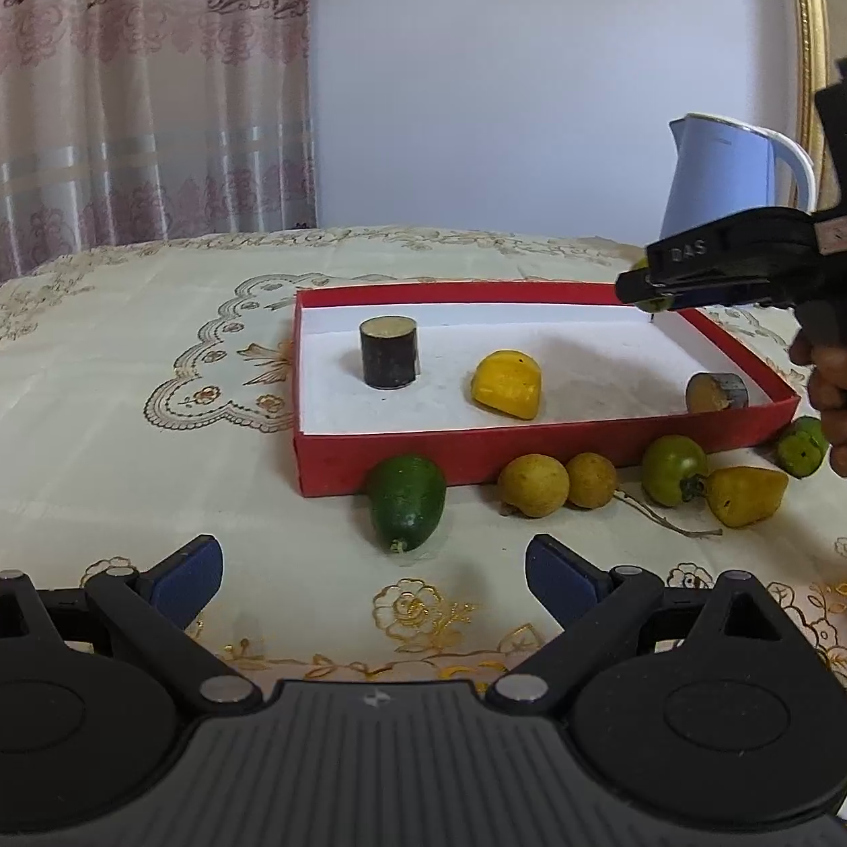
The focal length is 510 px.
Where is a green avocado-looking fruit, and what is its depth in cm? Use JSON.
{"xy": [800, 447], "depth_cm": 22.0}
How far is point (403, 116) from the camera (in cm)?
115.0
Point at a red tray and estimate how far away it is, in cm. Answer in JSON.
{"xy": [340, 459], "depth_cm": 21.2}
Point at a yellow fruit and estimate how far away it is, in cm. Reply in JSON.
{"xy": [534, 484], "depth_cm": 20.2}
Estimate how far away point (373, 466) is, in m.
0.213
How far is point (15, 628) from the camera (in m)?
0.074
